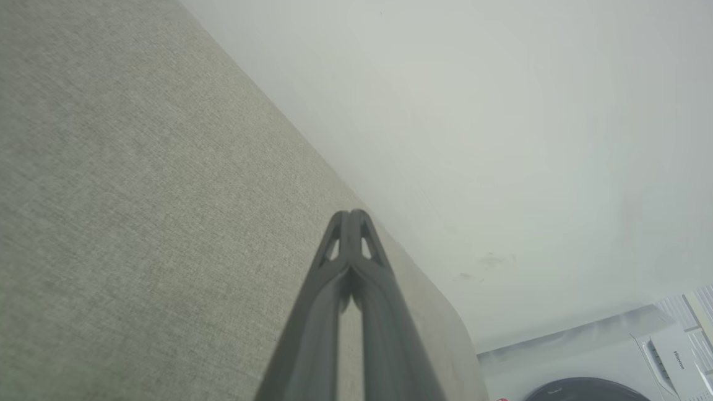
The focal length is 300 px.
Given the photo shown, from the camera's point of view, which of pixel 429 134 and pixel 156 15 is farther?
pixel 429 134

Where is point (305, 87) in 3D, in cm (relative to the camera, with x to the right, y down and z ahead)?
(-9.8, -21.9, 58.5)

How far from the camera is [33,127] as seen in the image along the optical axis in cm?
14.6

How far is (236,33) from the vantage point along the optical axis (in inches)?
21.13

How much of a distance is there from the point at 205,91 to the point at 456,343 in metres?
0.51

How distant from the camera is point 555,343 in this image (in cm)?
109.7

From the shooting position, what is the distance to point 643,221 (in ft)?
2.41

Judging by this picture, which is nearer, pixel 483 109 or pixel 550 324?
pixel 483 109

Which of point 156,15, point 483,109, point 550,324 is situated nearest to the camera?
point 156,15

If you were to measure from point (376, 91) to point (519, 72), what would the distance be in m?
0.27

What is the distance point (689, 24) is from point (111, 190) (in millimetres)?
832

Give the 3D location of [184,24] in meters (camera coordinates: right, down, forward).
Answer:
(-0.171, -0.175, 0.297)

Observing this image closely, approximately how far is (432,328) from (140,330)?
1.260ft

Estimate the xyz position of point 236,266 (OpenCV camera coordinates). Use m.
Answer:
(-0.082, 0.045, 0.211)

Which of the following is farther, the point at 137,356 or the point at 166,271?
the point at 166,271

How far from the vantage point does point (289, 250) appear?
0.26 meters

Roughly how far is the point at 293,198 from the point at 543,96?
53.8 centimetres

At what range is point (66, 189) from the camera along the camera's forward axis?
0.481ft

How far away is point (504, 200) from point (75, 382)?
76.9cm

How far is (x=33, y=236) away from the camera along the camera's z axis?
12.9 centimetres

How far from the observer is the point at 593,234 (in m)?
0.77

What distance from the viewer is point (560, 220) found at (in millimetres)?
751

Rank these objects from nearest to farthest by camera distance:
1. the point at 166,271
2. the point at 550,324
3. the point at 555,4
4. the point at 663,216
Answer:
the point at 166,271 → the point at 555,4 → the point at 663,216 → the point at 550,324
